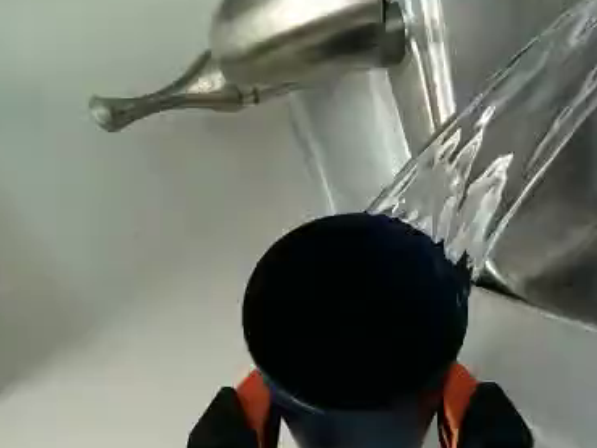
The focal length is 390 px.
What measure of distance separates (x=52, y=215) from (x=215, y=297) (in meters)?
0.173

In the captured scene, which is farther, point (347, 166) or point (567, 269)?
point (347, 166)

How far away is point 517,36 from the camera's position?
36.7 cm

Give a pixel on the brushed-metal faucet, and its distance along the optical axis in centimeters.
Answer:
(310, 4), 15.3 centimeters

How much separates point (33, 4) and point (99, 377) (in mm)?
354

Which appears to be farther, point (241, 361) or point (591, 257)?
point (241, 361)

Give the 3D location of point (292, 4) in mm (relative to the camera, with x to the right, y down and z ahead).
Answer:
(-1, -77, 157)

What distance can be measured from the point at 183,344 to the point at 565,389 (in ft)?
1.386

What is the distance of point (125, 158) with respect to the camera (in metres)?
0.429

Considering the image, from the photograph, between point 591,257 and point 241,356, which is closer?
point 591,257

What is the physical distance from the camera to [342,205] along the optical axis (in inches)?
19.08

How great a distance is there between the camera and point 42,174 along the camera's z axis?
1.338ft

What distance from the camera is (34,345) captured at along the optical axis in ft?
1.356

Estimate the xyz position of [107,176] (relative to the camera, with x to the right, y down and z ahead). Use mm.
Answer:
(-184, -42, 425)

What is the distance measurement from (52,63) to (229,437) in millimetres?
398

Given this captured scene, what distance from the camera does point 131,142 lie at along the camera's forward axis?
0.430 m

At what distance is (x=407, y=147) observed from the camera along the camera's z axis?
447mm

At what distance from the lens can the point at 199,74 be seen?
1.104 ft
